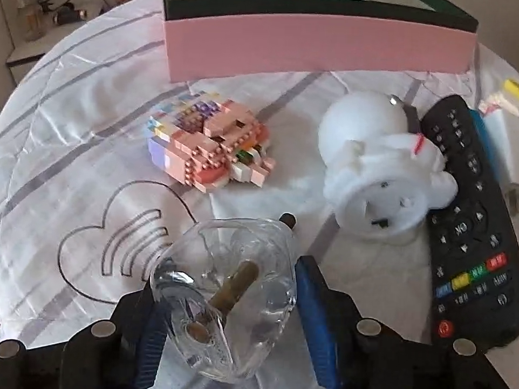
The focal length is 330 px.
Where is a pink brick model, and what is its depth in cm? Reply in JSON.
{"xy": [208, 140], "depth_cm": 14.6}
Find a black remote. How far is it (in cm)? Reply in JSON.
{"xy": [481, 293], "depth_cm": 8.9}
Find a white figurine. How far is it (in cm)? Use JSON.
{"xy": [385, 176], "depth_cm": 10.8}
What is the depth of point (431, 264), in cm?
12.6
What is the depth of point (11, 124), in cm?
18.5
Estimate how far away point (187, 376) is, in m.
0.097
